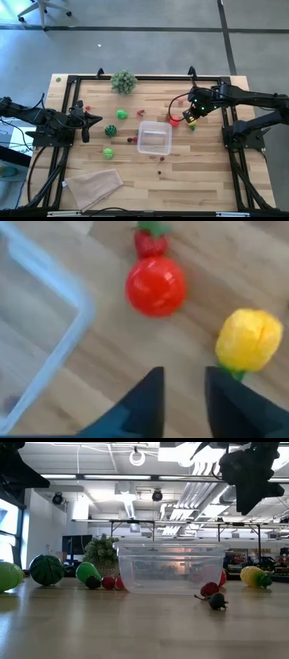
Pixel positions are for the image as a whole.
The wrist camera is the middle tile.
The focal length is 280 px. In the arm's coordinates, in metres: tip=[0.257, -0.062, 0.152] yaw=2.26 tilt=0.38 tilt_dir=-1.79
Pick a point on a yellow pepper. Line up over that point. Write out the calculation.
Yellow pepper: at (248, 340)
Where the gripper would land: (213, 340)
Offset right in the image ≈ 0.030 m
Offset up in the image ≈ 0.004 m
Image right, in the arm's axes = (cos(yaw), sin(yaw)) = (cos(2.26), sin(2.26)) = (-0.636, 0.772)
Image up, in the arm's axes = (-sin(yaw), cos(yaw)) = (-0.772, -0.636)
Move = offset right × image right + offset up × image up = 0.030 × (-0.636, 0.772) + 0.004 × (-0.772, -0.636) = (-0.022, 0.021) m
New position = tip + move = (0.257, -0.062) + (-0.022, 0.021) = (0.235, -0.041) m
Length of the move = √((-0.022)² + 0.021²) = 0.030 m
Lined up already (within 0.02 m)? 0.030 ≥ 0.02, so no
